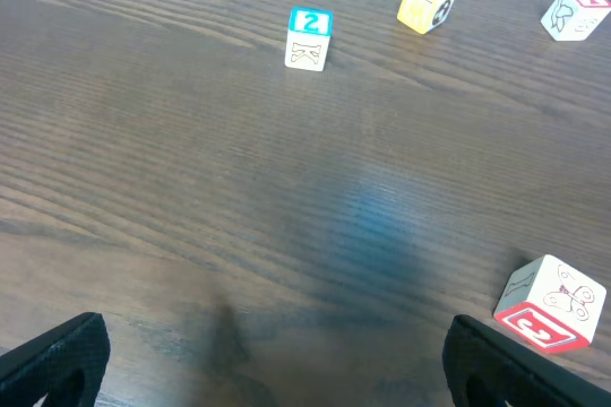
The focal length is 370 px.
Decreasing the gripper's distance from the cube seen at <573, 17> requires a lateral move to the right.
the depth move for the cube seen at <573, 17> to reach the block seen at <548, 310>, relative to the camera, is closer
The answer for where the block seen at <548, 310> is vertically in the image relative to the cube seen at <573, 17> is down.
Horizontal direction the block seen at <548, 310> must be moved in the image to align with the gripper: left.
